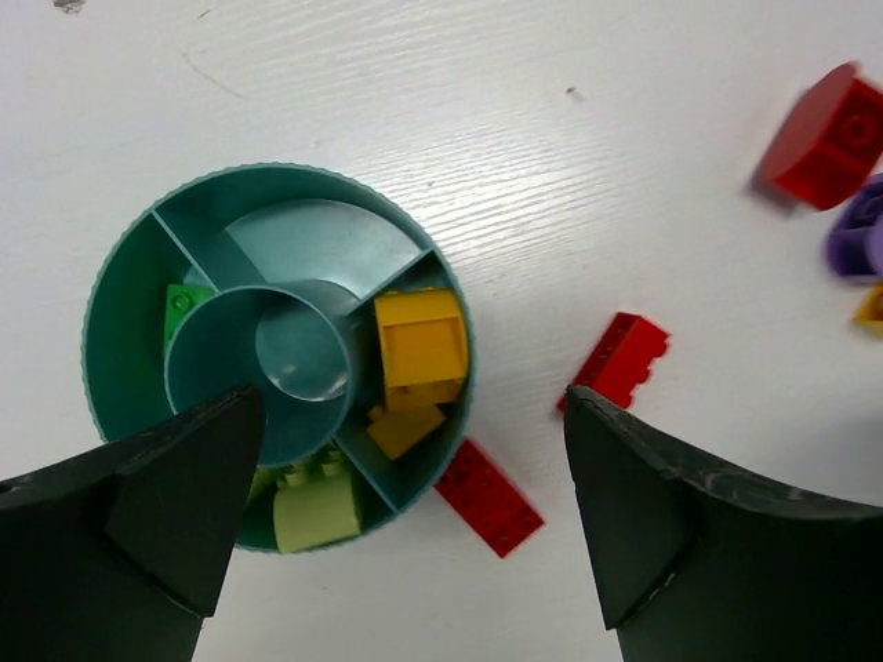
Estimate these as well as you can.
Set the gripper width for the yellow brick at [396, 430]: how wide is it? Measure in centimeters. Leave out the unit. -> 1.7
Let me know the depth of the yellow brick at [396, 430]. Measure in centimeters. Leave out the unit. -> 23.9
